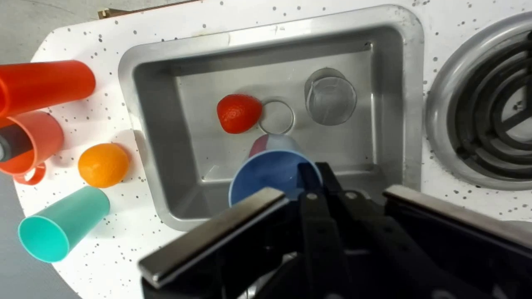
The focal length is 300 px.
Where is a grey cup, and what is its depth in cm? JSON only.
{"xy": [331, 99], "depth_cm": 25.4}
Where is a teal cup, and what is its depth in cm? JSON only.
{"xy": [67, 222], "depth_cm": 27.0}
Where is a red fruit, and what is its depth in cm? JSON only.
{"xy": [239, 113], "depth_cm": 30.0}
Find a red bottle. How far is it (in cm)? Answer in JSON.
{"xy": [46, 84], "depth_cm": 23.1}
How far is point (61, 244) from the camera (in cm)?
28.6
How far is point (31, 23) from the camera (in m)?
0.921
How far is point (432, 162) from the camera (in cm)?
25.0
